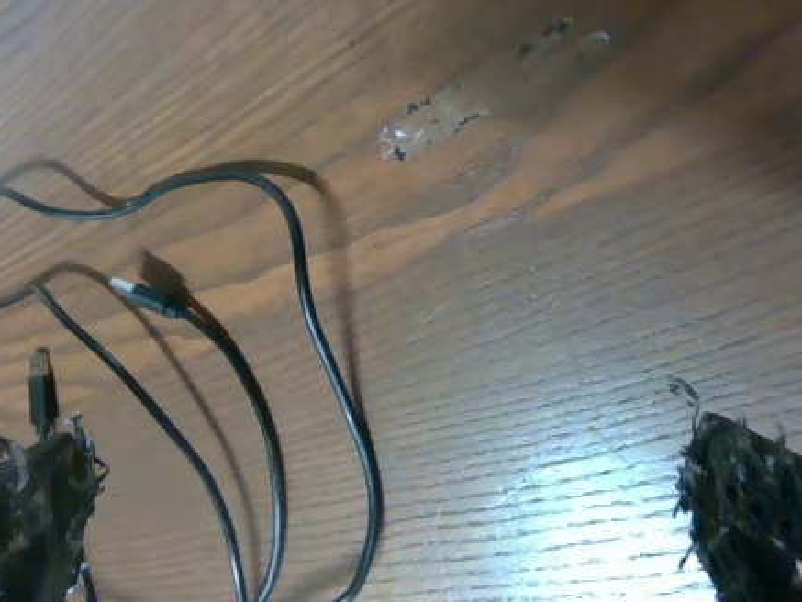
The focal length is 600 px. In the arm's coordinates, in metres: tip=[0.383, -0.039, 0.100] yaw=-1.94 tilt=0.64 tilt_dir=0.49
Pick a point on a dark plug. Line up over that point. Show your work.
Dark plug: pixel (43, 393)
Spot straight below the gripper: (542, 368)
Gap right in the image ≈ -0.268 m
Gap up in the image ≈ -0.041 m
Image right, in the arm's axes = (cos(yaw), sin(yaw)) = (cos(-1.94), sin(-1.94)) = (-0.361, -0.933)
Image up, in the arm's axes = (-sin(yaw), cos(yaw)) = (0.933, -0.361)
Move = gap right × image right + gap up × image up = -0.268 × (-0.361, -0.933) + (-0.041) × (0.933, -0.361) = (0.058, 0.265) m
Goal = tip + move = (0.383, -0.039) + (0.058, 0.265) = (0.441, 0.226) m
Length of the move = √(0.058² + 0.265²) = 0.271 m
Lined up before moving (within 0.02 m)? 0.271 ≥ 0.02, so no
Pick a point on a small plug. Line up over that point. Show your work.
Small plug: pixel (138, 292)
Spot straight below the gripper: (542, 368)
Gap right in the image ≈ -0.173 m
Gap up in the image ≈ 0.019 m
Image right, in the arm's axes = (cos(yaw), sin(yaw)) = (cos(-1.94), sin(-1.94)) = (-0.361, -0.933)
Image up, in the arm's axes = (-sin(yaw), cos(yaw)) = (0.933, -0.361)
Move = gap right × image right + gap up × image up = -0.173 × (-0.361, -0.933) + 0.019 × (0.933, -0.361) = (0.080, 0.155) m
Goal = tip + move = (0.383, -0.039) + (0.080, 0.155) = (0.463, 0.116) m
Length of the move = √(0.080² + 0.155²) = 0.174 m
Lined up before moving (within 0.02 m)? 0.174 ≥ 0.02, so no
